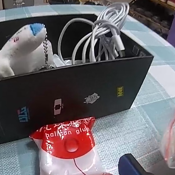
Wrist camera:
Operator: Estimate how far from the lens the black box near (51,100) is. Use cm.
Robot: 12.4cm.
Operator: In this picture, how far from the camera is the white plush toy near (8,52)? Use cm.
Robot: 12.5cm.
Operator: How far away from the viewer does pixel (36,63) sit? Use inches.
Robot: 5.8in.
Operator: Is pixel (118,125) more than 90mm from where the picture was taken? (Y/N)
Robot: Y.
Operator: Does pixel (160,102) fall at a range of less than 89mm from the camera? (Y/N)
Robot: N.
